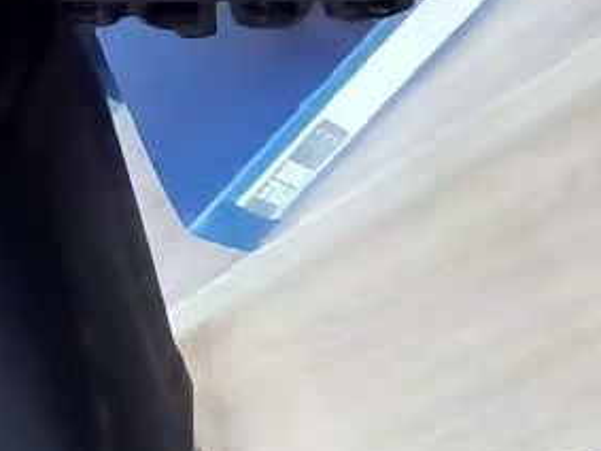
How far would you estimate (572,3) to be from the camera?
16.3 cm

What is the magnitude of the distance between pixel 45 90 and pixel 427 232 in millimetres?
635

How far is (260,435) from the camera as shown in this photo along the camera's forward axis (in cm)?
71.9

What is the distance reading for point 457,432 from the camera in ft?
1.992

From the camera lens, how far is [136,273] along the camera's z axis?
6.6 cm

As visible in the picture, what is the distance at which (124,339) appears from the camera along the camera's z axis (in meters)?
0.061

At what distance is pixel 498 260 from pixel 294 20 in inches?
21.89

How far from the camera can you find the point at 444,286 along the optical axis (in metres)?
0.645

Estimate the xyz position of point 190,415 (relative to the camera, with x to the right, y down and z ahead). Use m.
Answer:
(-0.014, 0.024, 0.085)

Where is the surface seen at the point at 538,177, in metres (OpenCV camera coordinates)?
(0.207, -0.045, 0.621)

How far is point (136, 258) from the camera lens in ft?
0.219

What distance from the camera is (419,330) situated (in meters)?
0.648

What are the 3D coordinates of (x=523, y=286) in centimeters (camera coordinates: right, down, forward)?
(18.6, 4.9, 60.5)

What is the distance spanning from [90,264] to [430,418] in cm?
60.6

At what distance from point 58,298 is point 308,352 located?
674mm

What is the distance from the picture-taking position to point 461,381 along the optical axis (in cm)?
61.5
